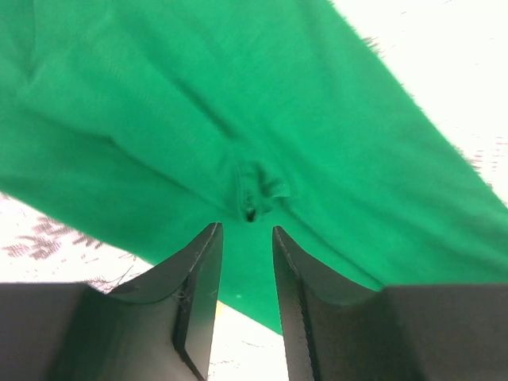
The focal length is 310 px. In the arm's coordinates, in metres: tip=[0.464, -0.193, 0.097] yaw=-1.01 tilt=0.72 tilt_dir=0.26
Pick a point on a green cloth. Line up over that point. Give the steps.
Green cloth: at (159, 119)
Going straight down, the gripper lands at: (220, 200)
Gap right in the picture ~ -0.038 m
Gap up in the picture ~ 0.054 m
Picture right, in the arm's axes = (cos(yaw), sin(yaw)) = (cos(-1.01), sin(-1.01)) = (0.532, -0.847)
Picture up, in the arm's axes = (-sin(yaw), cos(yaw)) = (0.847, 0.532)
Move = gap right * picture right + gap up * picture up = -0.038 * (0.532, -0.847) + 0.054 * (0.847, 0.532) = (0.026, 0.061) m
Target = tip + move = (0.464, -0.193) + (0.026, 0.061) = (0.490, -0.132) m
Distance to move = sqrt(0.026**2 + 0.061**2) = 0.066 m
Lined up already (within 0.02 m)? 0.066 >= 0.02, so no
